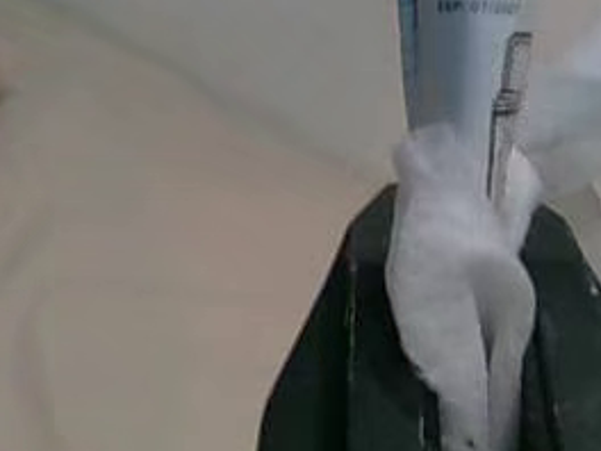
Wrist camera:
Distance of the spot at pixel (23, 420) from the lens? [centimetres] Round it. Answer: 71 cm
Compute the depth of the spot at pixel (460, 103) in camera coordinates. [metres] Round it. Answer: 0.08 m
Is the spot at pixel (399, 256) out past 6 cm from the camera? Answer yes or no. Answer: yes
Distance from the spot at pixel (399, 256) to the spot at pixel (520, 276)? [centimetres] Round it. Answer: 1 cm
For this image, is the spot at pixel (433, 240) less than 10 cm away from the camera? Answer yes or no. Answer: yes
